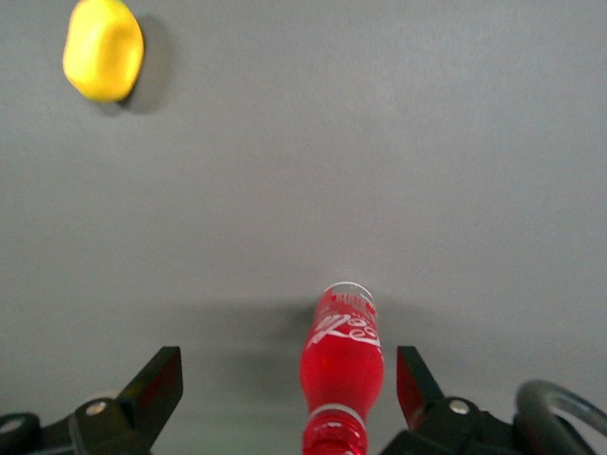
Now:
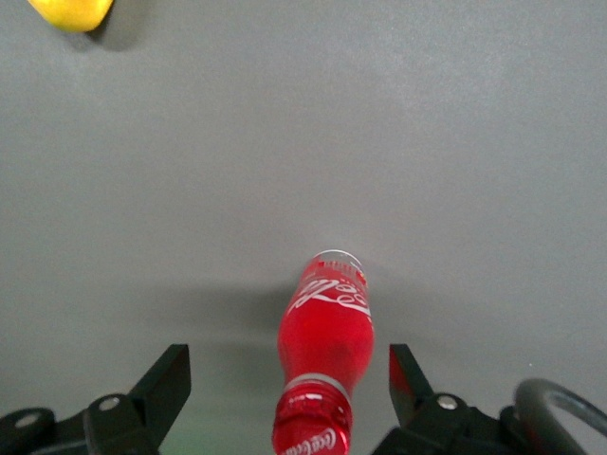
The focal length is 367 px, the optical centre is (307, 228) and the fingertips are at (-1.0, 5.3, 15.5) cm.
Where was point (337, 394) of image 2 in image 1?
[354, 422]
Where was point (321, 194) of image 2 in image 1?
[330, 232]
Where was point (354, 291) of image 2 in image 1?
[364, 324]
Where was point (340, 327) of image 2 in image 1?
[353, 360]
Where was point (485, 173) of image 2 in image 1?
[480, 206]
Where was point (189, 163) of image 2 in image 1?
[207, 208]
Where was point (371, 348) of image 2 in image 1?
[382, 377]
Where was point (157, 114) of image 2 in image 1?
[178, 166]
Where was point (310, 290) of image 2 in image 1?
[325, 326]
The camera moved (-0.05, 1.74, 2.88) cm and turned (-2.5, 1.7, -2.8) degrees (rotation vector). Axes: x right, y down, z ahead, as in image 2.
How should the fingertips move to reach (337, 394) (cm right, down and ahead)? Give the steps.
Match in image 1: (354, 422)
Lens distortion: small, but the point shifts too little to triangulate reliably
Depth by eye ≈ 11.5 cm
Right of the camera = (x - centre x) · depth / focal length = (337 - 307) · 11.5 / 367 = 0.9 cm
Down from the camera = (y - centre y) · depth / focal length = (394 - 228) · 11.5 / 367 = 5.2 cm
Offset = (right, down, depth) - fingertips = (0.9, 5.2, 11.5) - (-1.0, 5.3, 15.5) = (1.9, -0.1, -4.0) cm
Between the fingers? maybe
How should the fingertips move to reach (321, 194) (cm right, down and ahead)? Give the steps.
Match in image 1: (330, 232)
Lens distortion: small
Corrected for the turn = (330, 232) rotated by (2.5, -1.7, 2.8) degrees = (319, 217)
Parallax in y = 217 - 194 = 23 px
Pixels from centre = 217 - 228 = -11 px
Depth = (focal length · move down - pixels from centre · move ahead) / parallax = (367 · 1.74 - (-11) · 2.88) / 23 = (638.58 - (-31.68)) / 23 = 670.26 / 23 = 29.1 cm
Right of the camera = (x - centre x) · depth / focal length = (321 - 307) · 29.1 / 367 = 1.1 cm
Down from the camera = (y - centre y) · depth / focal length = (194 - 228) · 29.1 / 367 = -2.7 cm
Offset = (right, down, depth) - fingertips = (1.1, -2.7, 29.1) - (-1.0, 5.3, 15.5) = (2.1, -8.0, 13.6) cm
Between the fingers? no
